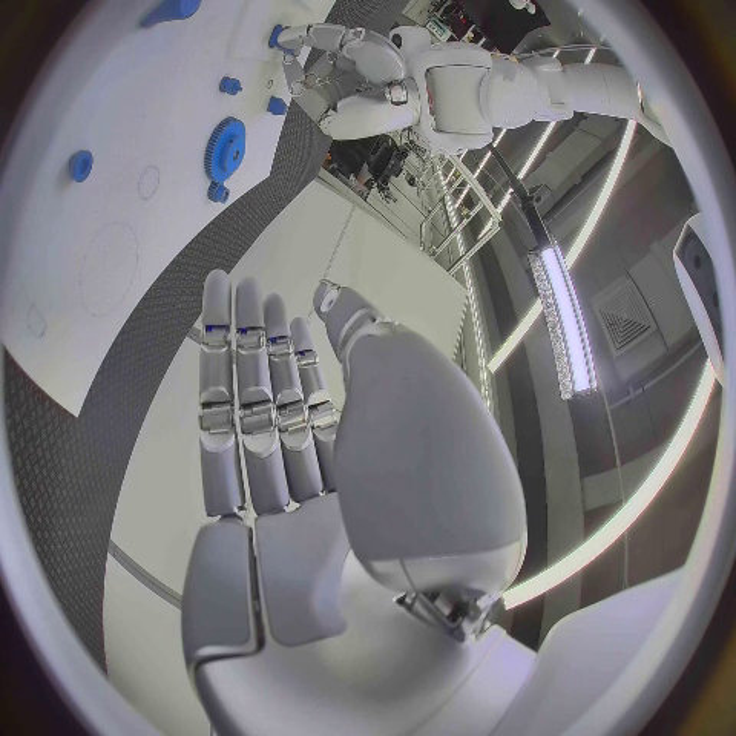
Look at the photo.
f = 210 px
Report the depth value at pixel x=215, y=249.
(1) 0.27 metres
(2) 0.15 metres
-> 1
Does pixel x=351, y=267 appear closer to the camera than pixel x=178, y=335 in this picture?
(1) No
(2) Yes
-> 1
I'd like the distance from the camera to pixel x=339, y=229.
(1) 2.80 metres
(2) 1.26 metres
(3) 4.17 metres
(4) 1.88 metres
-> 2
